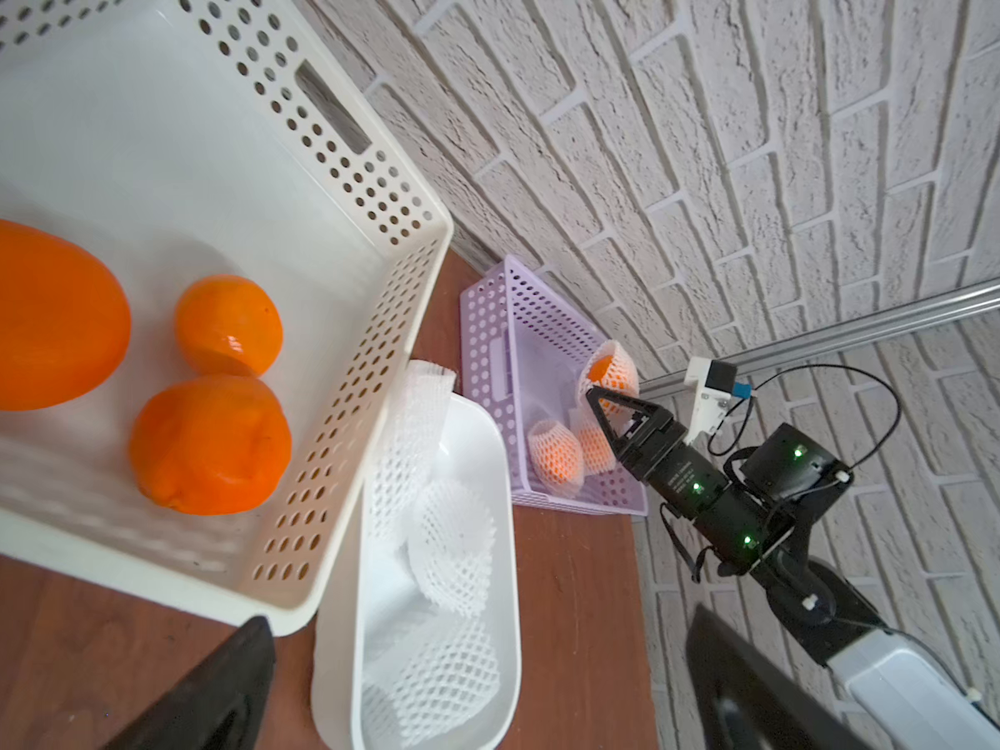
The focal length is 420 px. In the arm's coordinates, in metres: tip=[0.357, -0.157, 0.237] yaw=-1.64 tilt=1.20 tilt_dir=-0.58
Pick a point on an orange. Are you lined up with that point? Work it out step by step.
Orange: at (12, 310)
Where the gripper would land if lowered straight down: (150, 624)
Error right in the image ≈ -0.096 m
Error up in the image ≈ 0.104 m
Image right, in the arm's axes = (cos(yaw), sin(yaw)) = (cos(-1.64), sin(-1.64)) = (-0.069, -0.998)
Image up, in the arm's axes = (-sin(yaw), cos(yaw)) = (0.998, -0.069)
Move = error right × image right + error up × image up = -0.096 × (-0.069, -0.998) + 0.104 × (0.998, -0.069) = (0.110, 0.089) m
New position = tip + move = (0.357, -0.157) + (0.110, 0.089) = (0.467, -0.068) m
Distance to move = √(0.110² + 0.089²) = 0.141 m
Lined up (within 0.02 m)? 0.141 ≥ 0.02, so no
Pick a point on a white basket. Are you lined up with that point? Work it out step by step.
White basket: at (132, 126)
Where the gripper would land if lowered straight down: (150, 624)
Error right in the image ≈ -0.096 m
Error up in the image ≈ 0.267 m
Image right, in the arm's axes = (cos(yaw), sin(yaw)) = (cos(-1.64), sin(-1.64)) = (-0.069, -0.998)
Image up, in the arm's axes = (-sin(yaw), cos(yaw)) = (0.998, -0.069)
Move = error right × image right + error up × image up = -0.096 × (-0.069, -0.998) + 0.267 × (0.998, -0.069) = (0.273, 0.077) m
New position = tip + move = (0.357, -0.157) + (0.273, 0.077) = (0.630, -0.080) m
Distance to move = √(0.273² + 0.077²) = 0.284 m
Lined up (within 0.02 m)? 0.284 ≥ 0.02, so no
